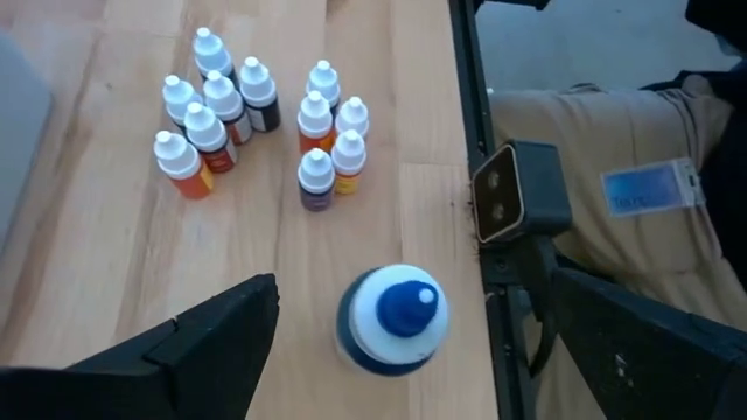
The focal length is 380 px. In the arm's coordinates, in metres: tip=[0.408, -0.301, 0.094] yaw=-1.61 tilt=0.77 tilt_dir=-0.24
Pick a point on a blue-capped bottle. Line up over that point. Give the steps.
Blue-capped bottle: pixel (392, 310)
Going straight down, the gripper lands at: (411, 280)
Gap right in the picture ≈ -0.009 m
Gap up in the picture ≈ -0.010 m
Picture right, in the arm's axes = (cos(yaw), sin(yaw)) = (cos(-1.61), sin(-1.61)) = (-0.039, -0.999)
Picture up, in the arm's axes = (-sin(yaw), cos(yaw)) = (0.999, -0.039)
Move = gap right × picture right + gap up × picture up = -0.009 × (-0.039, -0.999) + (-0.010) × (0.999, -0.039) = (-0.010, 0.009) m
Goal = tip + move = (0.408, -0.301) + (-0.010, 0.009) = (0.398, -0.292) m
Length of the move = √((-0.010)² + 0.009²) = 0.013 m
Lined up before the move (within 0.02 m)? 0.013 < 0.02, so yes
